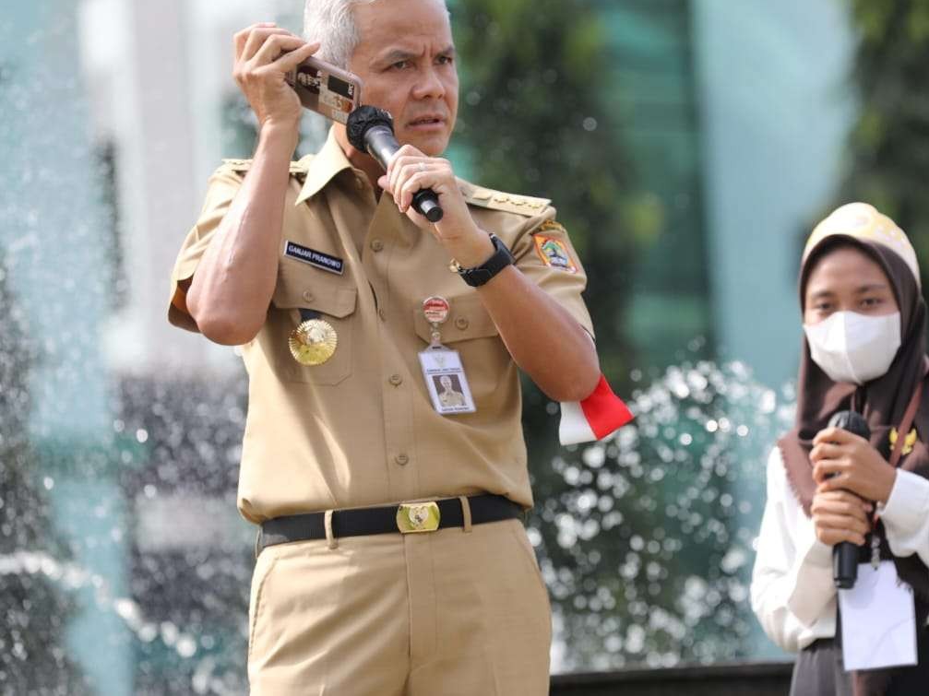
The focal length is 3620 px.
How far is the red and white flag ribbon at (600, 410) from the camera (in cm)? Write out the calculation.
Opposite edges: (560, 443), (623, 401)
True size ~ 10.6 cm
Apparent size = sqrt((623 - 560)**2 + (443 - 401)**2) = 76 px
Depth = focal length * true size / apparent size = 3620 * 10.6 / 76 = 504.9 cm
